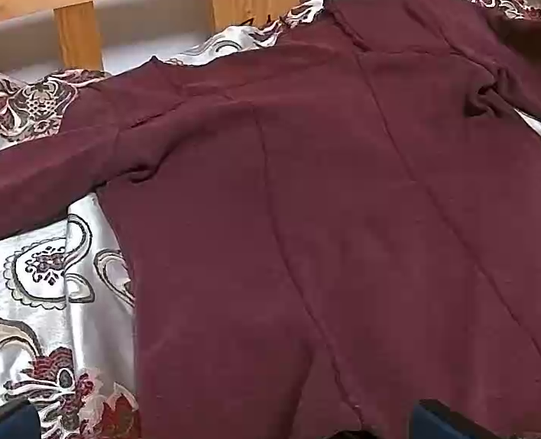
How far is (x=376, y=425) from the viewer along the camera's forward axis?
24.2 cm

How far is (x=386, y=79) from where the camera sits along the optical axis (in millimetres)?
518

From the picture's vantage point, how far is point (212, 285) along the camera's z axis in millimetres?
346

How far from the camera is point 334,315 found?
1.046 ft

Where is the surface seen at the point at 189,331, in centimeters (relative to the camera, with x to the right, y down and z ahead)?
(-4.4, 6.1, 30.5)

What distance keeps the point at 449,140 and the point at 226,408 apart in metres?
0.309

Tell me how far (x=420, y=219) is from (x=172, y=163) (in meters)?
0.198

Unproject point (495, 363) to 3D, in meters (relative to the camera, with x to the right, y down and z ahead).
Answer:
(0.117, 0.072, 0.272)

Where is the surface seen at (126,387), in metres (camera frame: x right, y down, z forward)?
(-0.071, 0.083, 0.270)

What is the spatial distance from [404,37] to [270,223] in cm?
28.5

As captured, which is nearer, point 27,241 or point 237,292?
point 237,292

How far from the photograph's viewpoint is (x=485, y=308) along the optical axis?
31.2 cm

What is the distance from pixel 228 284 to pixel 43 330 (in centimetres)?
11.9

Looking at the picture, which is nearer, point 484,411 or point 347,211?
point 484,411

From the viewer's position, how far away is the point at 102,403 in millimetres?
253

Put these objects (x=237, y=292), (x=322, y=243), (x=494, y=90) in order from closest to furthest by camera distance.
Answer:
(x=237, y=292)
(x=322, y=243)
(x=494, y=90)

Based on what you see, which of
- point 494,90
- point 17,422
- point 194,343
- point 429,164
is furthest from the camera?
point 494,90

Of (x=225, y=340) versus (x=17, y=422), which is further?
(x=225, y=340)

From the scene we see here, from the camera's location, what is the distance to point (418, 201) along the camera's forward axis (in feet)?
1.358

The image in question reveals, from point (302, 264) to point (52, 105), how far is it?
35.6 centimetres

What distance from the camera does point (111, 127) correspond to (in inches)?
18.49

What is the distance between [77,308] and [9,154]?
199mm

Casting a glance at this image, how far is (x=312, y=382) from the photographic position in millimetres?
256
